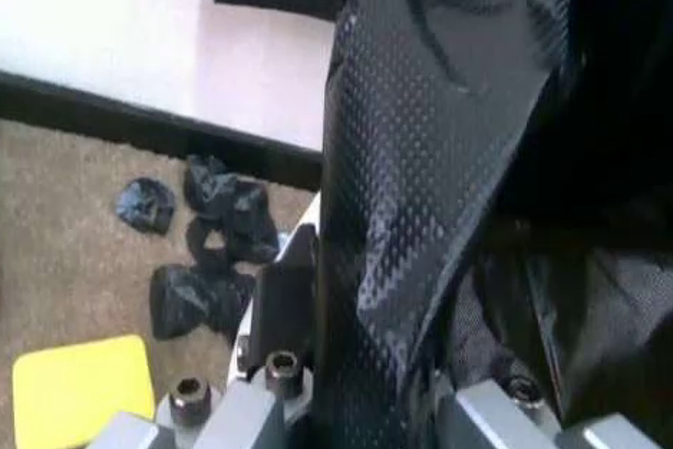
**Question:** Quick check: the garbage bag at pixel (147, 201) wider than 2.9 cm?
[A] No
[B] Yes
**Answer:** B

